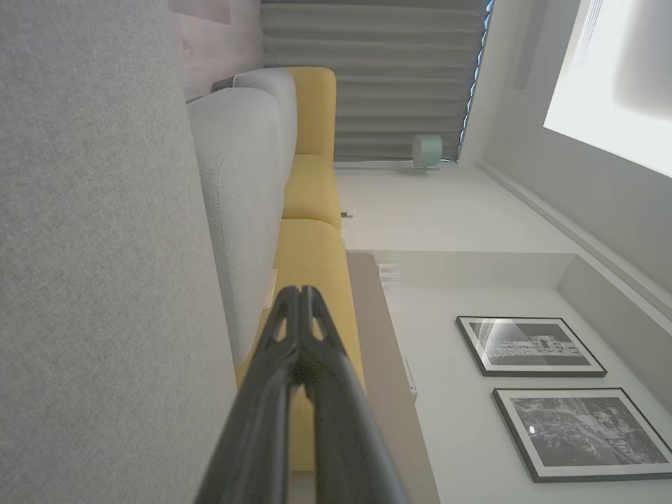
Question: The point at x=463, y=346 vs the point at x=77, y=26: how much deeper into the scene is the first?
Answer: about 1.72 m

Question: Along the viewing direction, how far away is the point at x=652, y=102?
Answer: about 2.28 m

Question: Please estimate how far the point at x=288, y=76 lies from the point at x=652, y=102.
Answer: about 2.31 m

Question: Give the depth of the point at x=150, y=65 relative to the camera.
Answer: about 0.25 m

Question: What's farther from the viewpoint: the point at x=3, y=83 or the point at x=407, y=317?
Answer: the point at x=407, y=317

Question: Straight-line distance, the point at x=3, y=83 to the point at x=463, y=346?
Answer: about 2.03 m

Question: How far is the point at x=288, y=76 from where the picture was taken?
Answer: about 2.34 m

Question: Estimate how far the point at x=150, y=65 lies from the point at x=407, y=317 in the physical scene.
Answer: about 1.98 m

